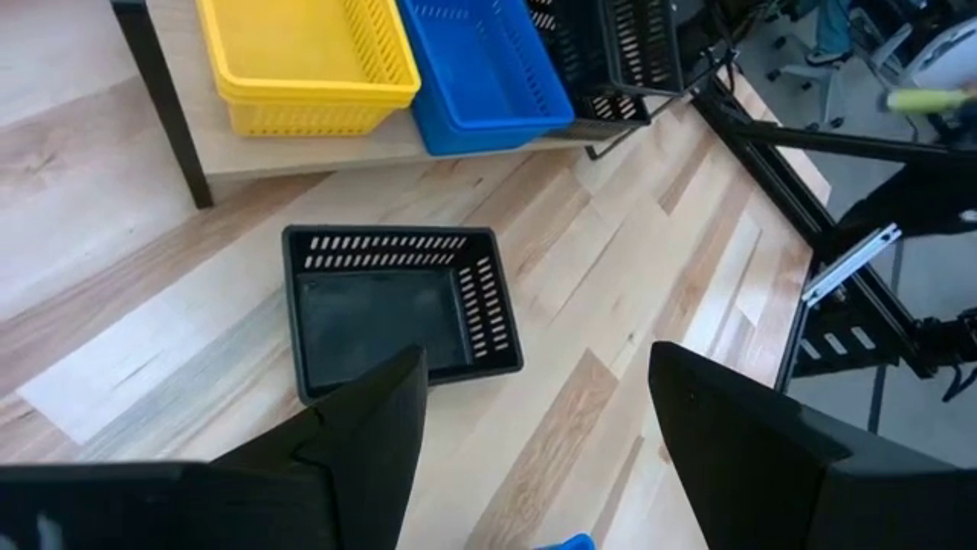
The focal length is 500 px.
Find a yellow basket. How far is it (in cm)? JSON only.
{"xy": [313, 66], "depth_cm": 33.6}
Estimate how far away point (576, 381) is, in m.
0.451
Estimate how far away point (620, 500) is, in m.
0.433
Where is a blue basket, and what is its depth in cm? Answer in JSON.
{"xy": [490, 101], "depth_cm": 43.2}
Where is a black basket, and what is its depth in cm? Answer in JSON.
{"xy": [391, 287], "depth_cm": 39.0}
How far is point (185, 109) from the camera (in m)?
0.304
